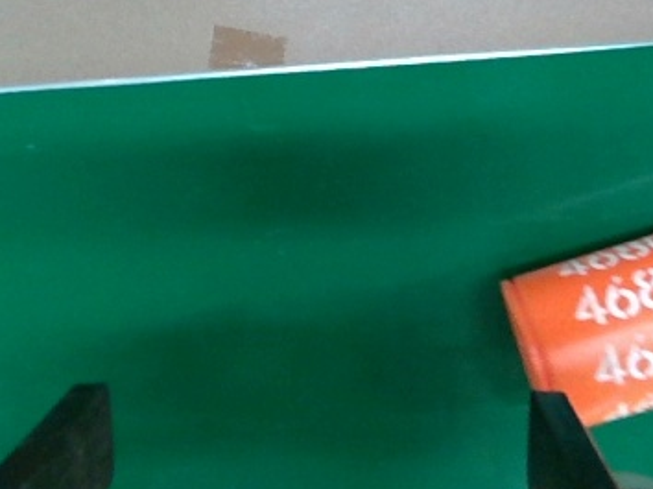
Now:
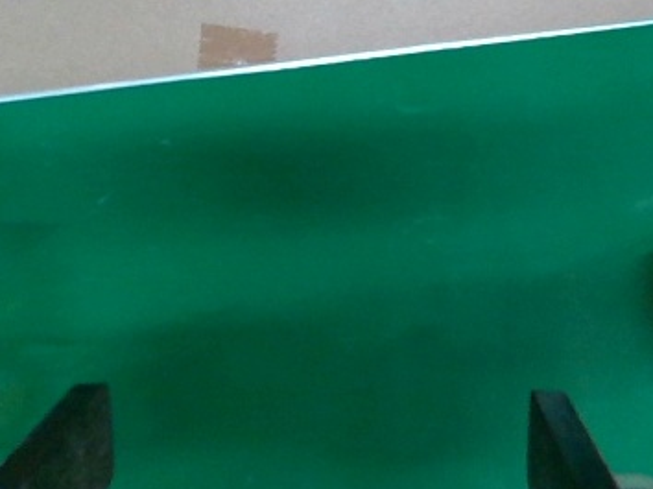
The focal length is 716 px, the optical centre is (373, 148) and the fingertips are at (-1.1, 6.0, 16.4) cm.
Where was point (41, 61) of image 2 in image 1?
[59, 54]
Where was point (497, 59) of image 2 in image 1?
[489, 74]
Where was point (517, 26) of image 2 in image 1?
[518, 42]
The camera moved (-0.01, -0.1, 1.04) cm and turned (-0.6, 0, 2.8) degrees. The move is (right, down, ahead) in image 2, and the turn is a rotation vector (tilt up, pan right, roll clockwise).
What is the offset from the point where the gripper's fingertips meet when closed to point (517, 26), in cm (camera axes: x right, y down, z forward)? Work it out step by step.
Same point in image 1: (518, 42)
Lens distortion: small
Without the rotation = (518, 42) rotated by (0.6, 0, -2.8) degrees = (513, 27)
Shift in x = 513 - 517 = -4 px, too small to triangulate
Depth ≈ 27.2 cm
Right of the camera = (x - centre x) · depth / focal length = (517 - 373) · 27.2 / 716 = 5.5 cm
Down from the camera = (y - centre y) · depth / focal length = (26 - 148) · 27.2 / 716 = -4.6 cm
Offset = (right, down, depth) - fingertips = (5.5, -4.6, 27.2) - (-1.1, 6.0, 16.4) = (6.6, -10.6, 10.8) cm
Between the fingers? no
